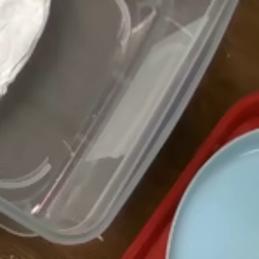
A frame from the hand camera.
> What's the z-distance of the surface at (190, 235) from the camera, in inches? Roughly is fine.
14
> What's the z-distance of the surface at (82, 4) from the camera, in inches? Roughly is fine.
14
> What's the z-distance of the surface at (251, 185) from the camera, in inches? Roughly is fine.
14
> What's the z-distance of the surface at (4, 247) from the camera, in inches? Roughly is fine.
12
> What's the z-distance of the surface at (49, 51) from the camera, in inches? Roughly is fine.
13
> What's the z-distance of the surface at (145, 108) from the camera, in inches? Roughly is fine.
11
